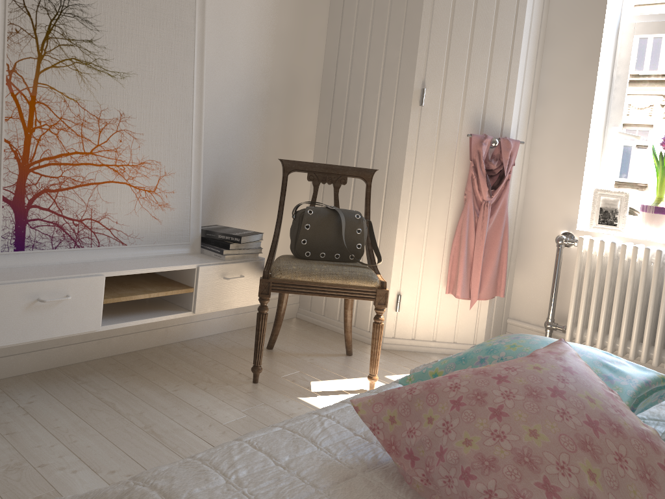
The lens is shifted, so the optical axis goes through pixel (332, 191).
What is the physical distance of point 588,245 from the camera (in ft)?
8.95

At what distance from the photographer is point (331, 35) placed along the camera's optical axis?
315cm

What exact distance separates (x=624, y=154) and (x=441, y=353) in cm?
142

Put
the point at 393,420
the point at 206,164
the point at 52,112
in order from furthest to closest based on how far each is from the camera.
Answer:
the point at 206,164, the point at 52,112, the point at 393,420

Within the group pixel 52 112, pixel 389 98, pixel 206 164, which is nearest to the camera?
pixel 52 112

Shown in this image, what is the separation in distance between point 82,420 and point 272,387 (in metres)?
0.71

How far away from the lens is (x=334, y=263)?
94.7 inches

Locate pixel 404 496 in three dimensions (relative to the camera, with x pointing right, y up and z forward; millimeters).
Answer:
(93, -392, 737)

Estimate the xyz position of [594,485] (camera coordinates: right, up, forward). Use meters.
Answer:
(0.29, -0.32, 0.63)

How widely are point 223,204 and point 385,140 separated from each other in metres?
0.87

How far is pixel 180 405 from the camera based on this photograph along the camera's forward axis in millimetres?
2024

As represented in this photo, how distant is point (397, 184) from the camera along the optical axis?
285cm

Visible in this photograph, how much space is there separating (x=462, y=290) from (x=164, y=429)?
1.54 meters

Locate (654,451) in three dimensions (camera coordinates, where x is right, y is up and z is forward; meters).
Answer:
(0.38, -0.31, 0.68)

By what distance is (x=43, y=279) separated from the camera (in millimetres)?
1830

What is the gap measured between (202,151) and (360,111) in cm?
92

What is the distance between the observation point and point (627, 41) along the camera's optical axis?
3.01 metres

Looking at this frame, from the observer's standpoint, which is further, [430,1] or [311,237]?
[430,1]

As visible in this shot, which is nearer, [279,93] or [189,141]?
[189,141]

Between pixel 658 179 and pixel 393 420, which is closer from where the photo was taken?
pixel 393 420

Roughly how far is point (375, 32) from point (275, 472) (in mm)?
2526

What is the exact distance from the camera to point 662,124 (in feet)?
9.54

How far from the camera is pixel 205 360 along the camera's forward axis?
2.47m
